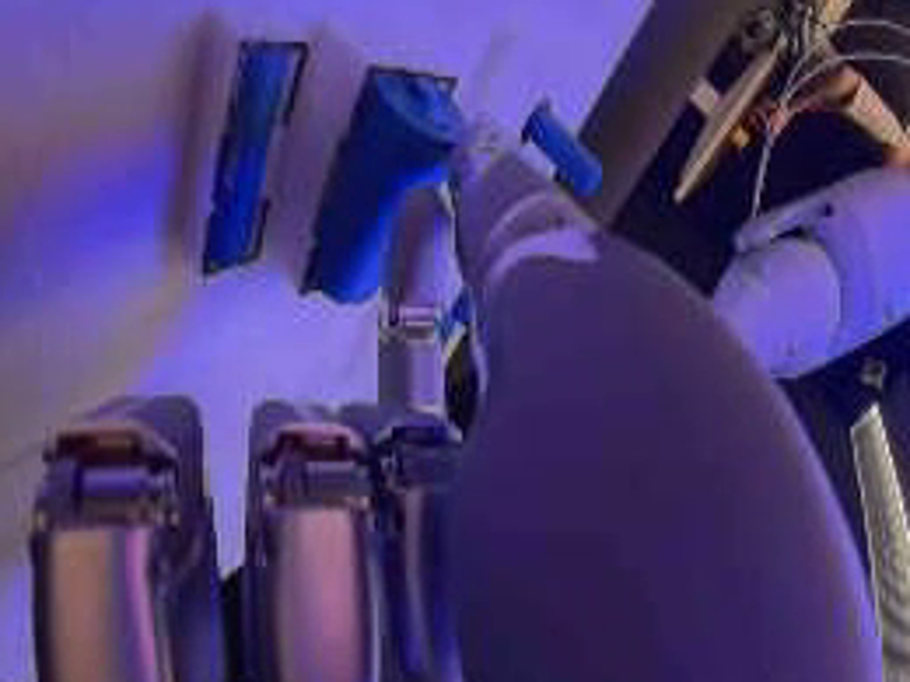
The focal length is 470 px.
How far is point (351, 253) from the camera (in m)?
0.139
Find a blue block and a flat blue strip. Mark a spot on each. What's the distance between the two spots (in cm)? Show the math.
Blue block: pixel (379, 187), depth ≈ 12.6 cm
Flat blue strip: pixel (250, 155), depth ≈ 11.0 cm
Difference across the image ≈ 3.2 cm
Depth difference = 12.6 − 11.0 = 1.6 cm
Distance = √(difference across the image² + depth difference²) = √(3.2² + 1.6²) = 3.6 cm
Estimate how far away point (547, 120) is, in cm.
22.2
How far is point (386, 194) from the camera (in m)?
0.128
